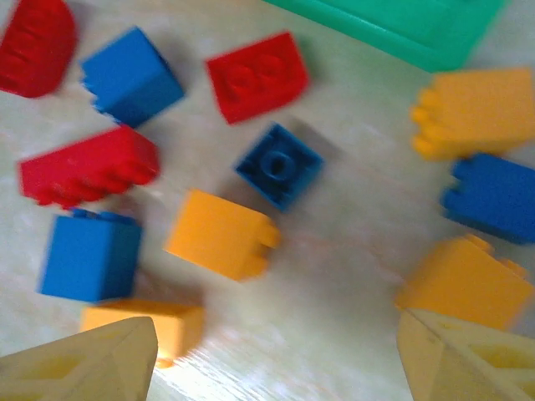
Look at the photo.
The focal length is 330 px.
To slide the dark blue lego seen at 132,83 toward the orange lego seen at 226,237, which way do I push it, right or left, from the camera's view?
Right.
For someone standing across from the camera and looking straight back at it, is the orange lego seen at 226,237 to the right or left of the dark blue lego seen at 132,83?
Left.
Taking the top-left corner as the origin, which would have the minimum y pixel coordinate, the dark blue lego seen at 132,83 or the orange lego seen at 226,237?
The dark blue lego.
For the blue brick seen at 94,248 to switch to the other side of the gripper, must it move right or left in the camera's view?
Right.
